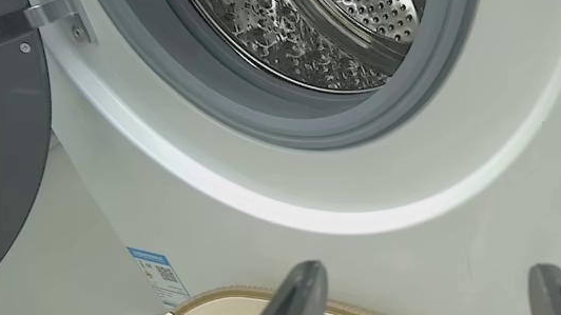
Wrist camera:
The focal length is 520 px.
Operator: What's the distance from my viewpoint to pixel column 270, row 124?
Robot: The camera sees pixel column 270, row 124 at a depth of 44.1 centimetres.
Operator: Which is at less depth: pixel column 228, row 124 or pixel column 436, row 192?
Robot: Comparing pixel column 228, row 124 with pixel column 436, row 192, the nearer to the camera is pixel column 436, row 192.
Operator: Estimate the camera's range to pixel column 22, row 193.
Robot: The image puts pixel column 22, row 193 at a depth of 39.8 centimetres.
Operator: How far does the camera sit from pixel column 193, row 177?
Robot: The estimated depth of pixel column 193, row 177 from the camera is 50.9 centimetres.
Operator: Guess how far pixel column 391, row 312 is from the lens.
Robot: The depth of pixel column 391, row 312 is 47.2 centimetres.
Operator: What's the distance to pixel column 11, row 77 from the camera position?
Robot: The z-distance from the camera to pixel column 11, row 77 is 37.9 centimetres.
